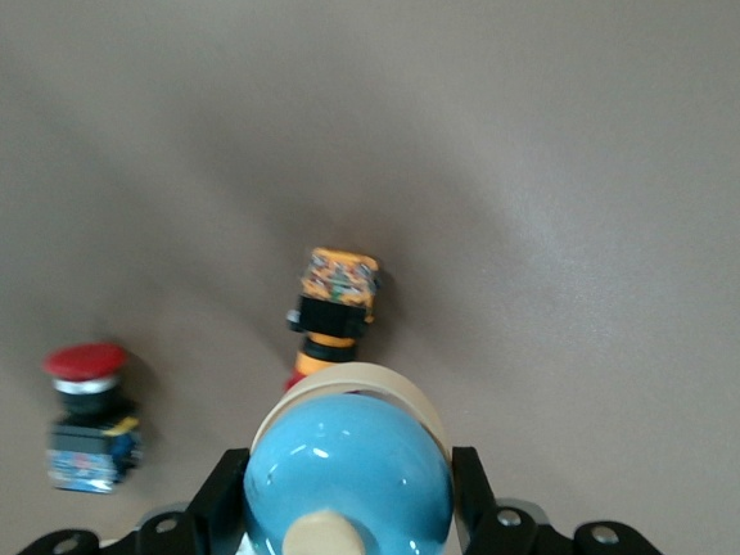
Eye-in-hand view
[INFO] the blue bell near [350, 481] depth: 117 mm.
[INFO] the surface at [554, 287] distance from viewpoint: 251 mm.
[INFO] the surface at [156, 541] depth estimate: 106 mm.
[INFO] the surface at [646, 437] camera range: 253 mm.
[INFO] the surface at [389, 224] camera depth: 259 mm.
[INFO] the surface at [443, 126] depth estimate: 249 mm.
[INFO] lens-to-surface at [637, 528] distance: 260 mm.
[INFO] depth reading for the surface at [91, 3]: 268 mm.
